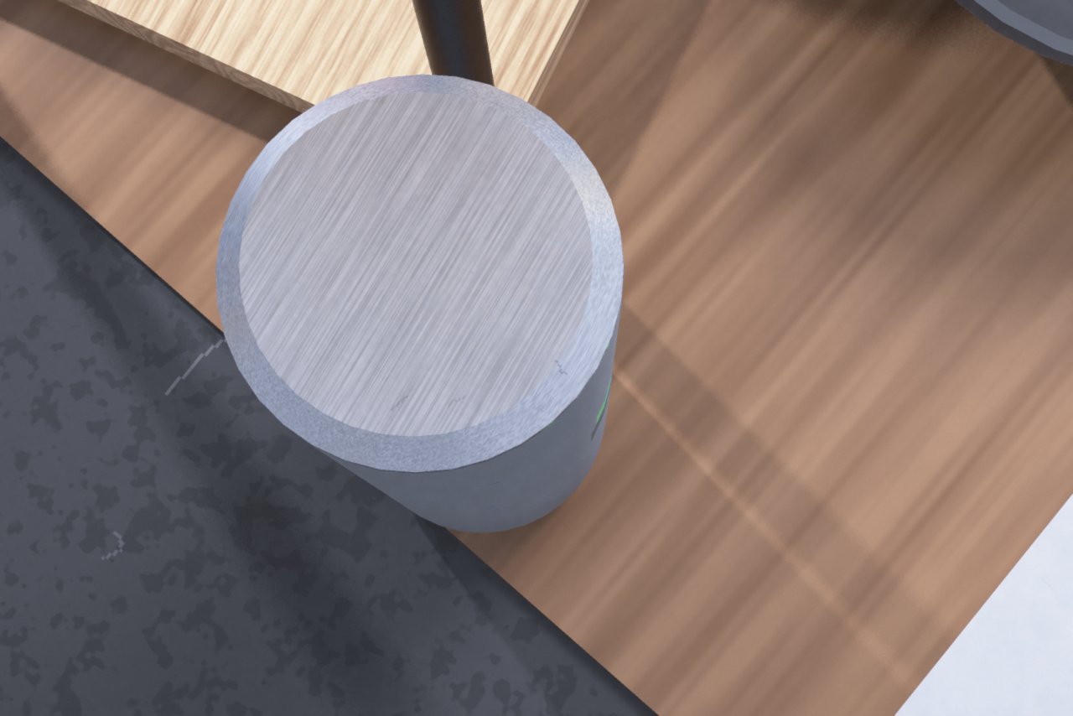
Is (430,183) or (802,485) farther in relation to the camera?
(802,485)

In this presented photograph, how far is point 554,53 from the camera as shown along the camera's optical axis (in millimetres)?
317

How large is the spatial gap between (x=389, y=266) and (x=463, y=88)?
2.6cm

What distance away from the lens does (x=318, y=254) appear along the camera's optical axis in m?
0.180

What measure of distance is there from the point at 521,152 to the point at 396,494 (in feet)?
0.222

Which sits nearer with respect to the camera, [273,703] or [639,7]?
[273,703]

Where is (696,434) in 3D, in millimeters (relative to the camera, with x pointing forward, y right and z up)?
(309, 35, -17)

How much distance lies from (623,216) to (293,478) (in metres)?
0.094

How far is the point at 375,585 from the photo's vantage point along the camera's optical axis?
30.7 cm

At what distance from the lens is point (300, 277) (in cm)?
18.0

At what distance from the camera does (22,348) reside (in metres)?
0.319

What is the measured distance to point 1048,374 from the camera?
1.015ft

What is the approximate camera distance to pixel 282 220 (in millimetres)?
181

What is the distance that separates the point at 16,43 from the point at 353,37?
82 mm

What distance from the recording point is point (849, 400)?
0.310 metres

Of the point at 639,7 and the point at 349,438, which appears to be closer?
the point at 349,438

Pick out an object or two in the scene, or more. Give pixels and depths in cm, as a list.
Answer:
- can (430, 296): 17.9 cm

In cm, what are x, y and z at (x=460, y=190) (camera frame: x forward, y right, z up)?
(18.1, -1.0, 2.1)
